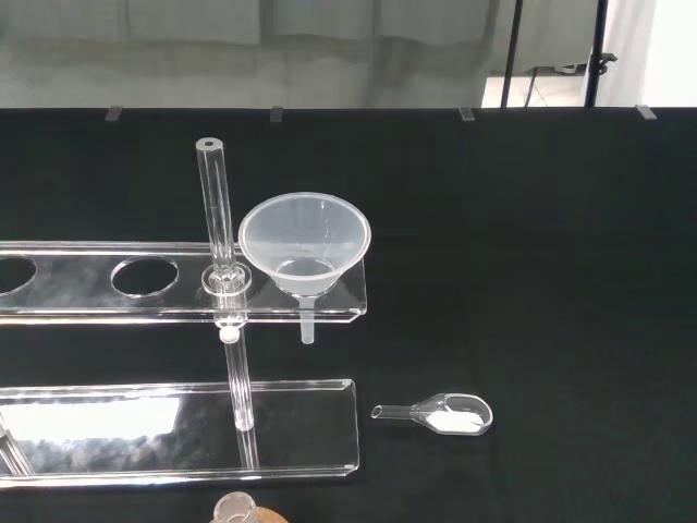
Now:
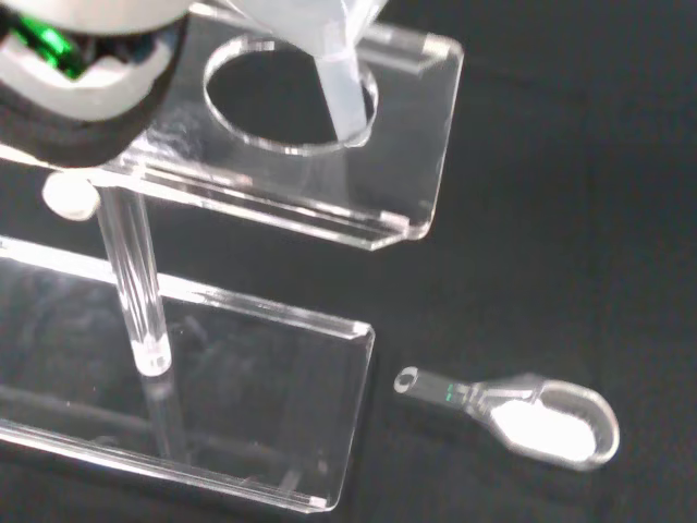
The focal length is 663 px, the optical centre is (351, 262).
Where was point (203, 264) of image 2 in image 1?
[255, 370]
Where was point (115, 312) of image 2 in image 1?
[215, 406]
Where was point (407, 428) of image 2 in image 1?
[383, 433]
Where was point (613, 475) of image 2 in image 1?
[494, 436]
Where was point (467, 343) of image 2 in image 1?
[408, 385]
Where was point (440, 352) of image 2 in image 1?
[394, 392]
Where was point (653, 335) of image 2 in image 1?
[508, 362]
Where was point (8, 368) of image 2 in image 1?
[168, 442]
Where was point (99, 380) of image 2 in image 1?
[217, 438]
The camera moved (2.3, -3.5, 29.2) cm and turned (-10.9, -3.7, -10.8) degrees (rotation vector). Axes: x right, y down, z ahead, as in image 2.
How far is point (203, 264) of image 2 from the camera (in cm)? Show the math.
In image 1: (255, 370)
Lens distortion: small
With the camera's turn undone = (255, 370) rotated by (10.9, 3.7, 10.8) degrees = (293, 228)
Disparity in x = 293 − 203 = 90 px
Pixels from centre = 293 − 351 = -58 px
Depth = (focal length × move right − pixels from centre × move ahead) / disparity = (663 × 2.3 − (-58) × 29.2) / 90 = (1524.9 − (-1693.6)) / 90 = 3218.5 / 90 = 35.8 cm
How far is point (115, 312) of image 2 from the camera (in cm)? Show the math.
In image 1: (215, 406)
Lens distortion: small
With the camera's turn undone = (215, 406) rotated by (10.9, 3.7, 10.8) degrees = (249, 254)
Disparity in x = 249 − 115 = 134 px
Pixels from centre = 249 − 351 = -102 px
Depth = (focal length × move right − pixels from centre × move ahead) / disparity = (663 × 2.3 − (-102) × 29.2) / 134 = (1524.9 − (-2978.4)) / 134 = 4503.3 / 134 = 33.6 cm
